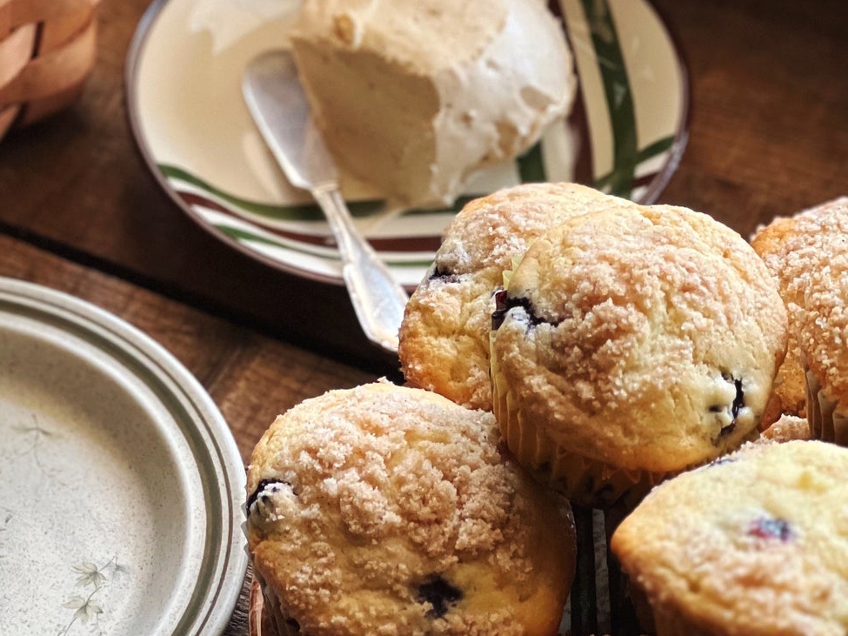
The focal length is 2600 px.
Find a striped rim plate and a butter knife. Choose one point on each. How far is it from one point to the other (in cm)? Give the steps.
Striped rim plate: pixel (263, 11), depth ≈ 76.7 cm
Butter knife: pixel (322, 184), depth ≈ 72.2 cm
Difference across the image ≈ 5.2 cm
Depth difference = 76.7 − 72.2 = 4.5 cm
Distance = √(difference across the image² + depth difference²) = √(5.2² + 4.5²) = 6.9 cm
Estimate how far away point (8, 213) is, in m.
0.74
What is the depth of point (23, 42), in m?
0.71
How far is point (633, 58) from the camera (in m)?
0.74
